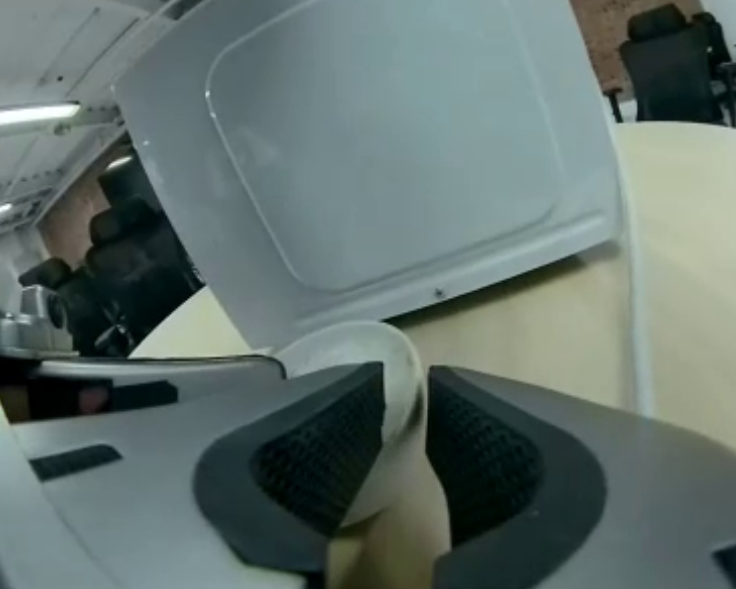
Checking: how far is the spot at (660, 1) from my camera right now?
around 146.5 cm
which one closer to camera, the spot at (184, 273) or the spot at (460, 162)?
the spot at (460, 162)
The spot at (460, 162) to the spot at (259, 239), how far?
around 14.7 cm
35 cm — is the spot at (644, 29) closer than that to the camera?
no
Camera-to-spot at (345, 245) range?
around 20.7 cm
